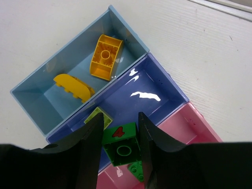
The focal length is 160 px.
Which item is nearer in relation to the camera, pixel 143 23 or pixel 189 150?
pixel 189 150

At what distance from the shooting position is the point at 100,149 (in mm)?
117

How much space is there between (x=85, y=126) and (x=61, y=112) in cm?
17.3

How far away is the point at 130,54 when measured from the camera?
253mm

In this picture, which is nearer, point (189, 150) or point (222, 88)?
point (189, 150)

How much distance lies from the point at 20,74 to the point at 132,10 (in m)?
0.221

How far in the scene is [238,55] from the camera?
253 millimetres

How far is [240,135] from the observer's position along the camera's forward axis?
0.252 m

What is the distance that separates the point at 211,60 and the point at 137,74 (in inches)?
4.95

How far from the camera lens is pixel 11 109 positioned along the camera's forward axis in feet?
0.877

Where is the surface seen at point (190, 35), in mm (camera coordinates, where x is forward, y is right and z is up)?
(256, 106, 100)

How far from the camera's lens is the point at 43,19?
266mm

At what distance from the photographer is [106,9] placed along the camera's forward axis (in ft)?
0.860

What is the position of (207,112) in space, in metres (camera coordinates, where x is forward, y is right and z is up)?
(0.254, 0.133, -0.028)

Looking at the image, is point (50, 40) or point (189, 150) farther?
point (50, 40)

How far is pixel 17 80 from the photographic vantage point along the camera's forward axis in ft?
0.877

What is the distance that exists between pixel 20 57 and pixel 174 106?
0.874ft
